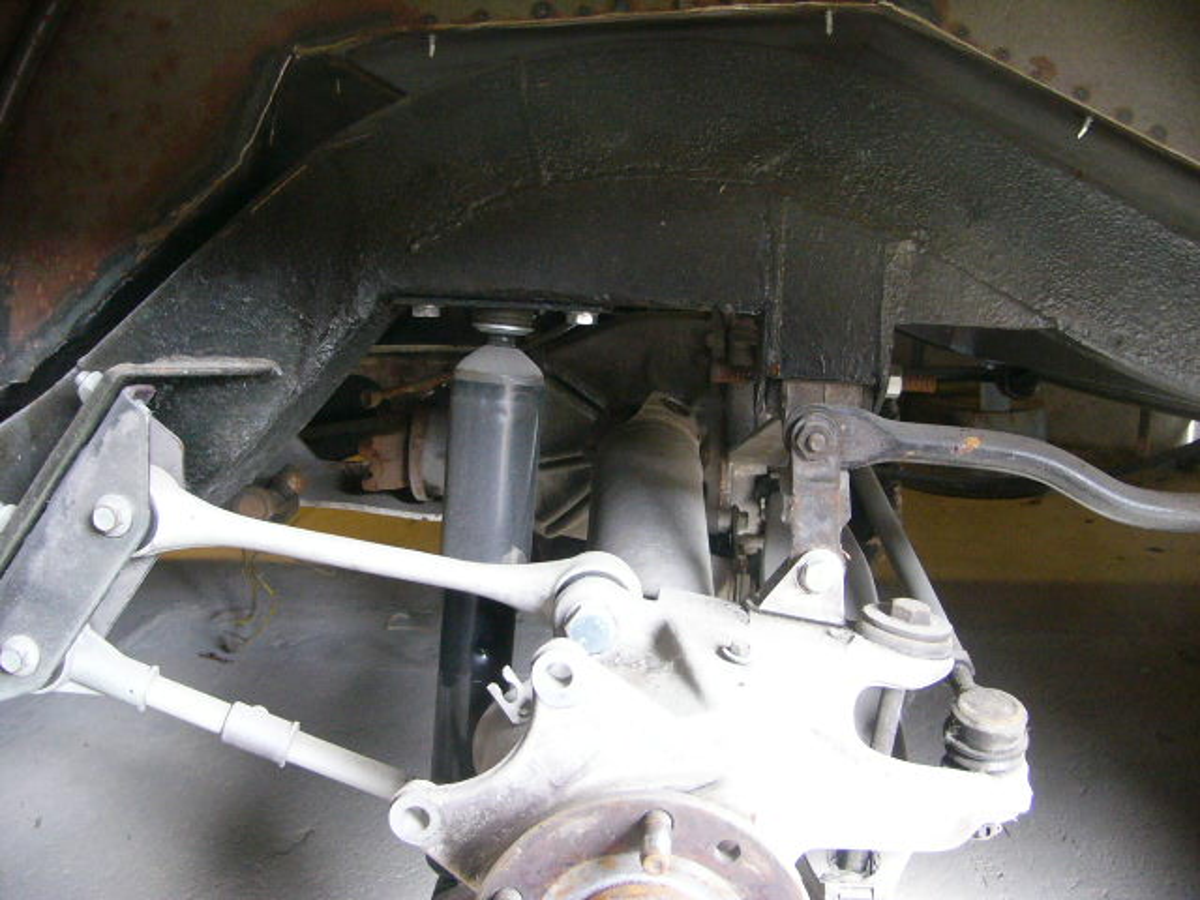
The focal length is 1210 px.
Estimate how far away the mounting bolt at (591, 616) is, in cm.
59.0
